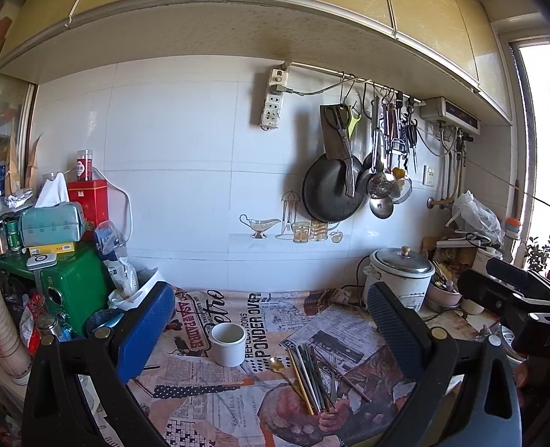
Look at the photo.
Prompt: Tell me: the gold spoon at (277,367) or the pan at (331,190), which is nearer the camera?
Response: gold spoon

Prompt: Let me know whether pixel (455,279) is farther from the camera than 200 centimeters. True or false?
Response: false

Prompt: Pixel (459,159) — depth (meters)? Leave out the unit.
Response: 0.770

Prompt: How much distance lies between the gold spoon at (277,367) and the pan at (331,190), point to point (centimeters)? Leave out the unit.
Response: 52.9

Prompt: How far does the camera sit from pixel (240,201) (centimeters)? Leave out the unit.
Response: 72.3

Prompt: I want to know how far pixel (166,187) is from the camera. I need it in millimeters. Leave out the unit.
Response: 663

